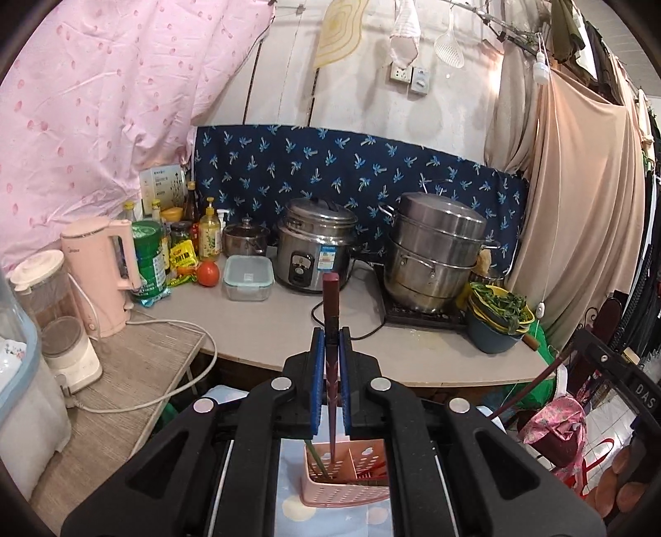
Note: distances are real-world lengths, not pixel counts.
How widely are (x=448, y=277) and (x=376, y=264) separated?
0.461 m

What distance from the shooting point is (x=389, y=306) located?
2.377 feet

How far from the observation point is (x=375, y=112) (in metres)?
0.896

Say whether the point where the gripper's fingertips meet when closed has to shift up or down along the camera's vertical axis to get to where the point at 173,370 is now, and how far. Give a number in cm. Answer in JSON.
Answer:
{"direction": "down", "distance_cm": 16.0}

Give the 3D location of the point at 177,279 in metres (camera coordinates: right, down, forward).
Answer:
(-0.476, 0.034, 0.684)

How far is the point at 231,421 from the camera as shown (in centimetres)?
6.2

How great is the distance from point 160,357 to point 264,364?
0.226 m

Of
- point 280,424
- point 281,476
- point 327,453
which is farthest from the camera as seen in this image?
point 281,476

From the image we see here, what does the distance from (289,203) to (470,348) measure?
2.317 ft

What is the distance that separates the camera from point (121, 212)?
57.7cm

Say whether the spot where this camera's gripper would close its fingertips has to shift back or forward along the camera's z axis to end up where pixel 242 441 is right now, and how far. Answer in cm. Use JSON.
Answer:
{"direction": "back", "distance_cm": 8.2}

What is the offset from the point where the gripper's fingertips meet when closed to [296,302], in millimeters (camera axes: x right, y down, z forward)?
(-103, 67, 607)

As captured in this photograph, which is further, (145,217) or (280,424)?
(145,217)

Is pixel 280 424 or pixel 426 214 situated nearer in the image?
pixel 280 424

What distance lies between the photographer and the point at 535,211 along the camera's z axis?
0.774 m

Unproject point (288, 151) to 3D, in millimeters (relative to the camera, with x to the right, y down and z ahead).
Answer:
(-160, -437, 874)

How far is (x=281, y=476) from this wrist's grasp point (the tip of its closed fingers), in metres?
0.363

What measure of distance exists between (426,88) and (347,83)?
0.331 metres

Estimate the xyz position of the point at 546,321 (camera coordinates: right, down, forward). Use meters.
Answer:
(1.136, 0.281, 0.961)

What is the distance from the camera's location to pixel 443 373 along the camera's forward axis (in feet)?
1.798

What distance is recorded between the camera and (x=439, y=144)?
3.082ft

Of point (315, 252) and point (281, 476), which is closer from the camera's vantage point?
point (281, 476)

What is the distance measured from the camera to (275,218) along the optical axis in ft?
3.328

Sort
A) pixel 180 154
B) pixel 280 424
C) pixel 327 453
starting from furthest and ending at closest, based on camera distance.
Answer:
pixel 180 154
pixel 327 453
pixel 280 424

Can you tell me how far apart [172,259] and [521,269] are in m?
1.372

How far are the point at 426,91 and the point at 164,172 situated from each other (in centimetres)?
109.2

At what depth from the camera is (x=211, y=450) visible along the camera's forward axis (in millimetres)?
48
